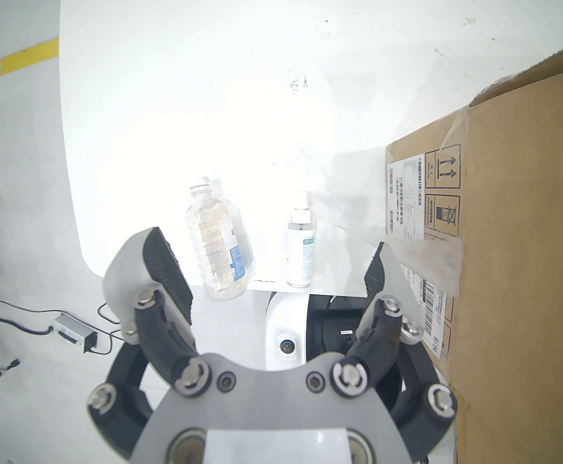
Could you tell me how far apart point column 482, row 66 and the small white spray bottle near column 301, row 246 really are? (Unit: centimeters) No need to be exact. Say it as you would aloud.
thirty-five centimetres
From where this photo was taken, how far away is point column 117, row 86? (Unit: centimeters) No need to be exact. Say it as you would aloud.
thirty-two centimetres
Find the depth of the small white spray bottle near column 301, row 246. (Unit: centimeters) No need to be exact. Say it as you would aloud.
thirty centimetres
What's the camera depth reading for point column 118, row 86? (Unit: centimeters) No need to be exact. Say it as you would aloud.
thirty-two centimetres
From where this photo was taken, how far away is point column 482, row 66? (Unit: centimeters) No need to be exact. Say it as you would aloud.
twenty-five centimetres
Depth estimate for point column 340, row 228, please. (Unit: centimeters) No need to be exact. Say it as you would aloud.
thirty-two centimetres
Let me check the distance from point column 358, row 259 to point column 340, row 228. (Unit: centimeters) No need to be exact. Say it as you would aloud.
six centimetres
